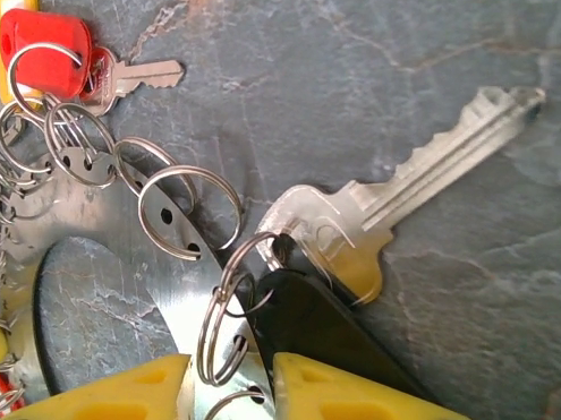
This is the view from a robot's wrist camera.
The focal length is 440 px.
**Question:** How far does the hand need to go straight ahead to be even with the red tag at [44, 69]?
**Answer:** 5.4cm

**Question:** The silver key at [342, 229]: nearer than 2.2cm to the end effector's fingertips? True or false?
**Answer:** false

